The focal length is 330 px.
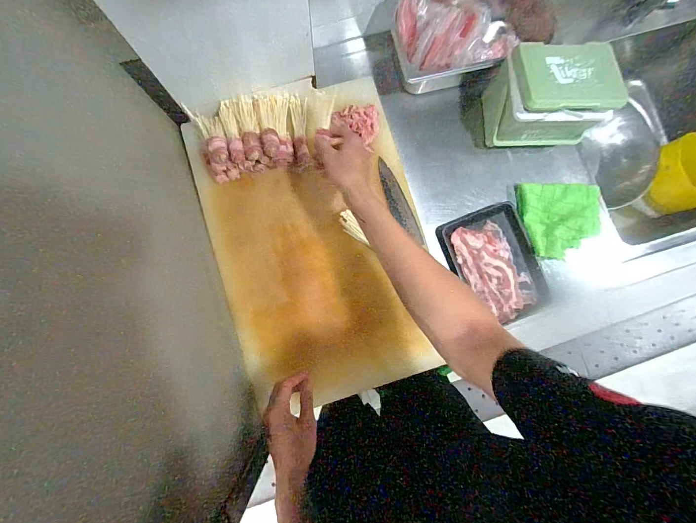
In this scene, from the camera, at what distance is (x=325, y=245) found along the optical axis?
0.63 meters

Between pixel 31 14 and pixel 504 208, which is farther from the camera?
pixel 504 208

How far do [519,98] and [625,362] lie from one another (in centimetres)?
145.9

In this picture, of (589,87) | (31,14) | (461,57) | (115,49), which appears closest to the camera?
(31,14)

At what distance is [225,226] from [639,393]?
1.84 meters

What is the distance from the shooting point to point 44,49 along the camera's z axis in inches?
14.16

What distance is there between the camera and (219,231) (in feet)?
2.05

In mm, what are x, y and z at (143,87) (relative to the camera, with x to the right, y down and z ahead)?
(-316, -269, 508)

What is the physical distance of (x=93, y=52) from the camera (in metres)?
0.42

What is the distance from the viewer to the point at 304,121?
65.6 cm

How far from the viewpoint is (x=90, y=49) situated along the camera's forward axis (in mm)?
412

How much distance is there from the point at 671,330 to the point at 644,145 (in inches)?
39.73

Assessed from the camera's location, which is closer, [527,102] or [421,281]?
[421,281]

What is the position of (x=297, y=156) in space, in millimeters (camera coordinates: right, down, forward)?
(-96, -200, 627)

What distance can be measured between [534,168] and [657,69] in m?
0.76

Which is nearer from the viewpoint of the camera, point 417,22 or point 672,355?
point 417,22

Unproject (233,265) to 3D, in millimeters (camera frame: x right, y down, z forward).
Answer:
(-216, 7, 620)

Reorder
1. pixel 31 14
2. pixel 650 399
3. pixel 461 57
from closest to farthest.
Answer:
pixel 31 14 → pixel 461 57 → pixel 650 399

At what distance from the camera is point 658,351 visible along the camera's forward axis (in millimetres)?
1465

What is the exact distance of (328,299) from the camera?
0.63 meters

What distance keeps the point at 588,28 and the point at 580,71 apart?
461 millimetres

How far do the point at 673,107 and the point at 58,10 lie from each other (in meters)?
1.47

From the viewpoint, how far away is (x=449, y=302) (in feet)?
1.38
